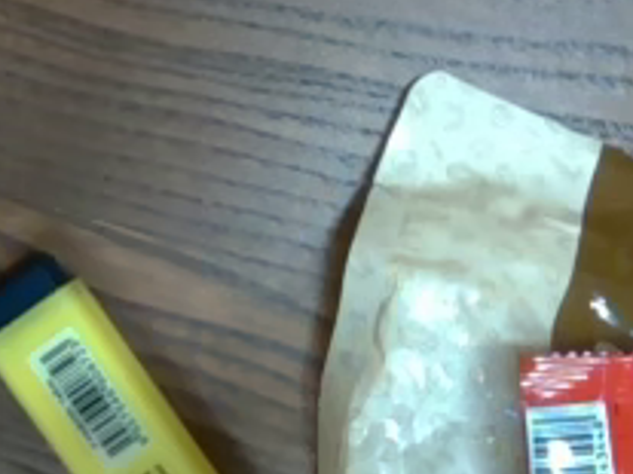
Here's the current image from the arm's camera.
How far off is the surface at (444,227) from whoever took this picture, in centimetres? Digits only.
21.1
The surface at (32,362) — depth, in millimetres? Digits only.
199
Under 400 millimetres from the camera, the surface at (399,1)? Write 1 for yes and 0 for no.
1
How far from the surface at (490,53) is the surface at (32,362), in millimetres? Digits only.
117
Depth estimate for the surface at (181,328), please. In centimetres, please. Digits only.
21.8
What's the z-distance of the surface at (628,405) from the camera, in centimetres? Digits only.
19.3
